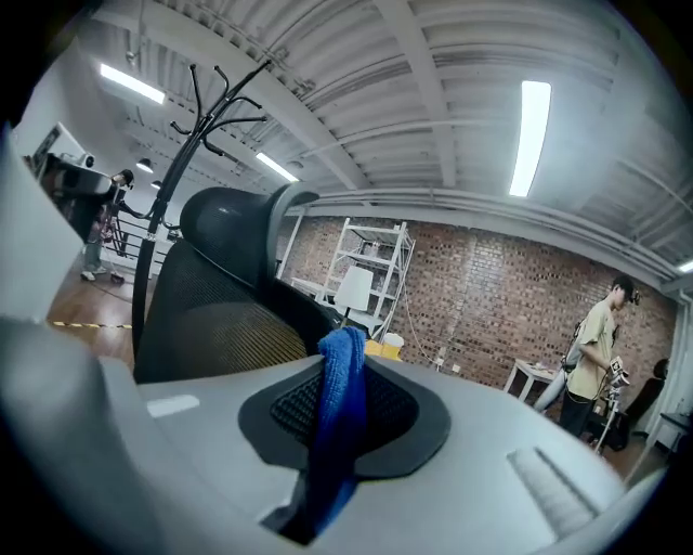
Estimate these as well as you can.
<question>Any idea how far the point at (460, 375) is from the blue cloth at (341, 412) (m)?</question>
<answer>2.68</answer>
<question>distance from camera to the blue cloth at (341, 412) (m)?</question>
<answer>0.08</answer>
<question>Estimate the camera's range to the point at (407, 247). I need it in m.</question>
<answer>2.52</answer>
